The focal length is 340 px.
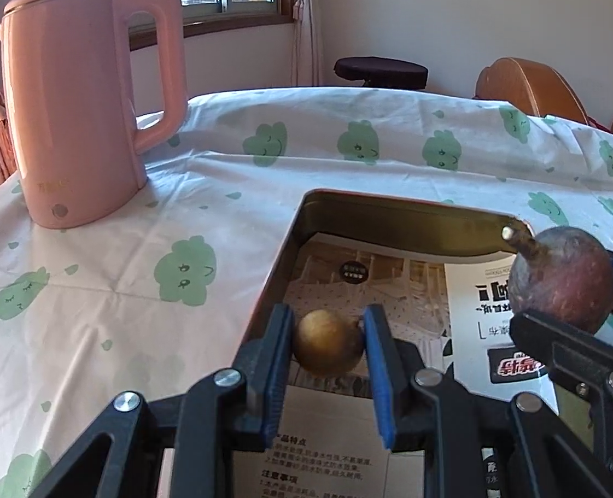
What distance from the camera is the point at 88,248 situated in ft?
0.765

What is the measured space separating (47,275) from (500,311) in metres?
0.327

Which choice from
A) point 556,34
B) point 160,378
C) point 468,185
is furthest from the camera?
point 556,34

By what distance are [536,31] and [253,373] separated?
8.795ft

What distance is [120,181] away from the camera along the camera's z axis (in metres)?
0.276

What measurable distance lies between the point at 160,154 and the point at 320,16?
7.680 ft

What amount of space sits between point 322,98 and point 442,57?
2224mm

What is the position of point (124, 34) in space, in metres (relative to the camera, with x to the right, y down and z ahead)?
(-0.165, -0.185, 0.217)

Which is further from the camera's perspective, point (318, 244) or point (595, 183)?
point (595, 183)

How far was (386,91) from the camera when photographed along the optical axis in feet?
1.181

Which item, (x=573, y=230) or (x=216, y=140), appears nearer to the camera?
(x=573, y=230)

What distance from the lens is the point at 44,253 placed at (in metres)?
0.225

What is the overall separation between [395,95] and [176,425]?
38.4cm

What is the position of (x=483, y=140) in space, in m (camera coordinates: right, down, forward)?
(0.202, -0.123, 0.330)

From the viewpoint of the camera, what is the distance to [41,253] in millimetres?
225

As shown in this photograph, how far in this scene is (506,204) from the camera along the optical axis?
283mm

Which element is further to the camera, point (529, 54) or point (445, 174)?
point (529, 54)

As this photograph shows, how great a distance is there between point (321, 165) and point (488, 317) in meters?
0.209

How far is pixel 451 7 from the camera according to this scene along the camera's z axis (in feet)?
5.607

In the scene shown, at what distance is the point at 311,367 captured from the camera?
10.8 cm

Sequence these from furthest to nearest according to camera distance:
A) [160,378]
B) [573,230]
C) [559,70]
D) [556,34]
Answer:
[559,70] → [556,34] → [160,378] → [573,230]

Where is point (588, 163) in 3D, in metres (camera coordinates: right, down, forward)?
(0.376, -0.109, 0.318)

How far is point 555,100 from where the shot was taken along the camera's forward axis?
96.0 centimetres
